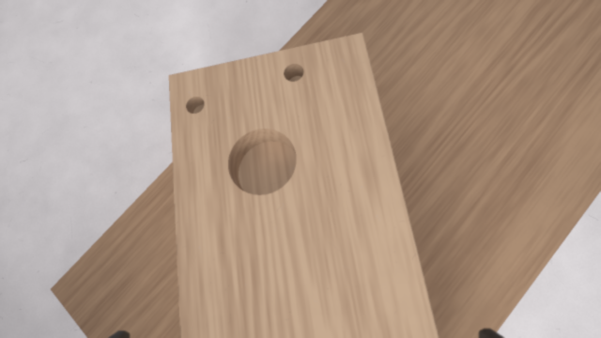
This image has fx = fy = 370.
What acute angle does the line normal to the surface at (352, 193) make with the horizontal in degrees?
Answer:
90
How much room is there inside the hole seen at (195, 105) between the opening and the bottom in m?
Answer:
0.010
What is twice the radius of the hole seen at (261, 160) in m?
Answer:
0.036
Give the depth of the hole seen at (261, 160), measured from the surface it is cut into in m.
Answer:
0.018
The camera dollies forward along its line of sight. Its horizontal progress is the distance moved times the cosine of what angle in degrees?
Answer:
71
